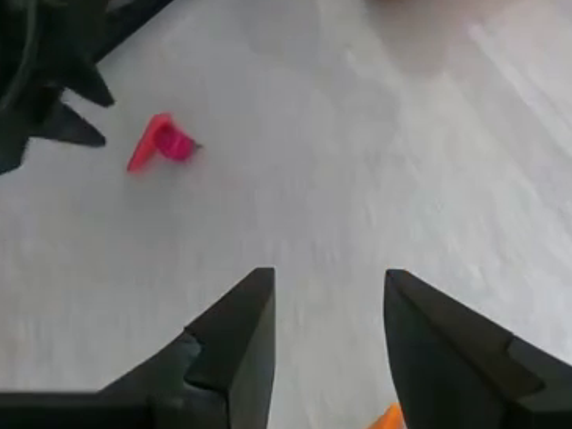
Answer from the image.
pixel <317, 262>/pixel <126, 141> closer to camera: pixel <317, 262>
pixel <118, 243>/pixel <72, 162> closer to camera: pixel <118, 243>
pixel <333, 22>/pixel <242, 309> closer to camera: pixel <242, 309>
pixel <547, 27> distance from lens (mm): 282
